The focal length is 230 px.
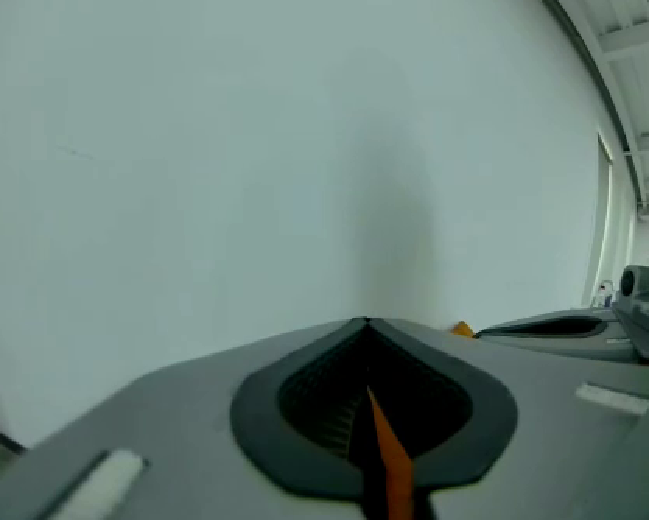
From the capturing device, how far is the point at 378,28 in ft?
1.241

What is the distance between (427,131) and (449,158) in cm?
9.6

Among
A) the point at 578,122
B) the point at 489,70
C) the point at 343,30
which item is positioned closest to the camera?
the point at 343,30

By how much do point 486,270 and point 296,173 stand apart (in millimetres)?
633

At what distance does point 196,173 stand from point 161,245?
0.140 metres

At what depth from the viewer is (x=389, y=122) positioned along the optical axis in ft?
1.460

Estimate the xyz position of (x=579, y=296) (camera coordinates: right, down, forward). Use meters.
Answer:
(1.643, 0.356, 1.039)

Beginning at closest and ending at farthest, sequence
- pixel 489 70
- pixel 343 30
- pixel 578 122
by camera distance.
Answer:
pixel 343 30 → pixel 489 70 → pixel 578 122

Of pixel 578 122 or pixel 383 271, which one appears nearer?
pixel 383 271

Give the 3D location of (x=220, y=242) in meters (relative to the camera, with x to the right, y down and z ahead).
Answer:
(-0.187, -0.027, 0.415)

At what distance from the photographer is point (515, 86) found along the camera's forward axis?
530 millimetres

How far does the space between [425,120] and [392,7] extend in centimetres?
33.6

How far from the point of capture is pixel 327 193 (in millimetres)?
448

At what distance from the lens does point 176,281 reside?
0.409 meters

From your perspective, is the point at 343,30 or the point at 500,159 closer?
the point at 343,30

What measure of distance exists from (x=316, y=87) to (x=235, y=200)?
270 millimetres

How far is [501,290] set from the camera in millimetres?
687

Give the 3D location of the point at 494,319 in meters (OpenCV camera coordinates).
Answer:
(0.578, 0.239, 0.704)

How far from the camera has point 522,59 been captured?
0.514 m

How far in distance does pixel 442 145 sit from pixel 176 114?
1.954 ft

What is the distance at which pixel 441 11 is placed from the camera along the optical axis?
396mm

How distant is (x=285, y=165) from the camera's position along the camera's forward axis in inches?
16.27

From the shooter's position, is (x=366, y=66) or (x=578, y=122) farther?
(x=578, y=122)
